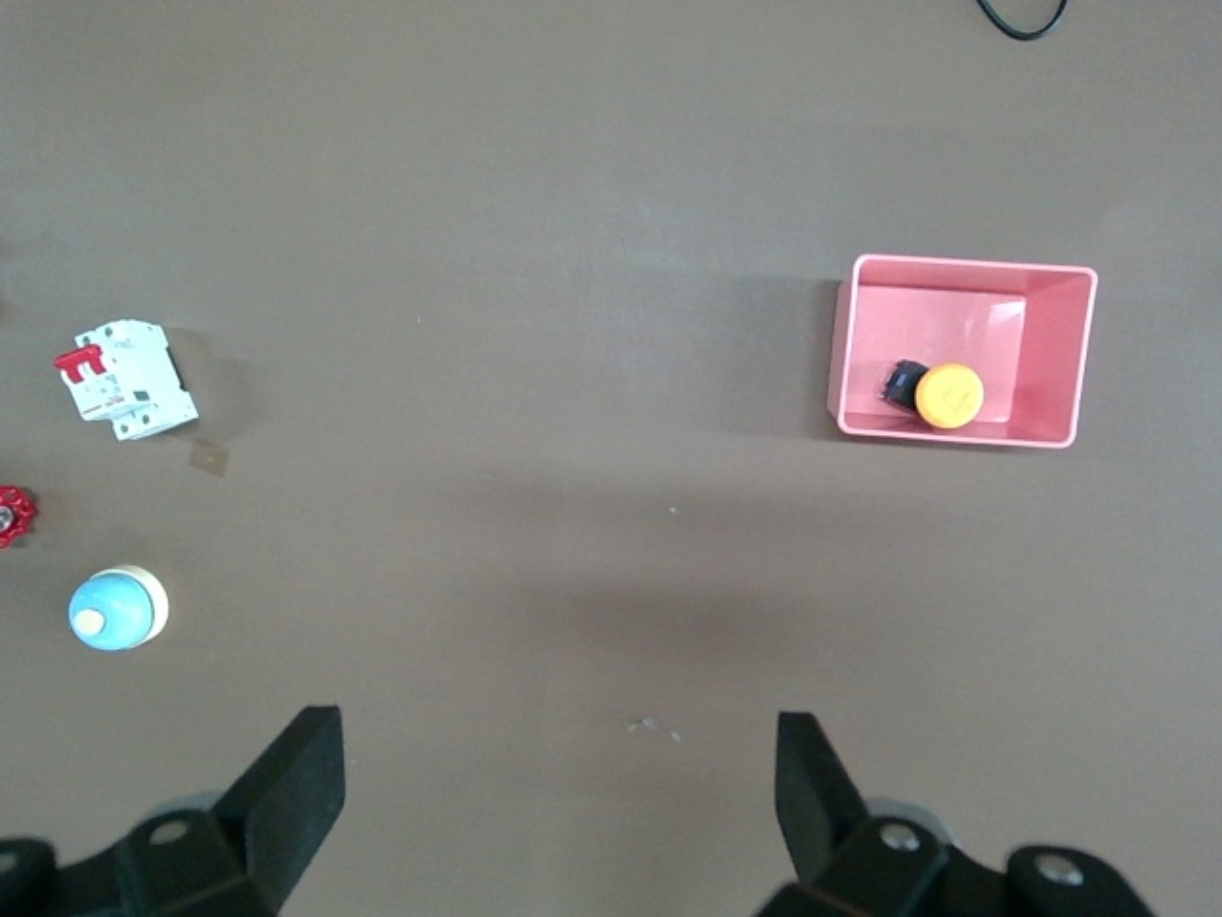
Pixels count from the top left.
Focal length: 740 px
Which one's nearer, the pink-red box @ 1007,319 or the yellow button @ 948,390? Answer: yellow button
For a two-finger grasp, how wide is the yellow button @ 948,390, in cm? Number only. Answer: 3.9
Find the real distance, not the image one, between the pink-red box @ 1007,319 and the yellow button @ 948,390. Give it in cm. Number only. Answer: 11.2
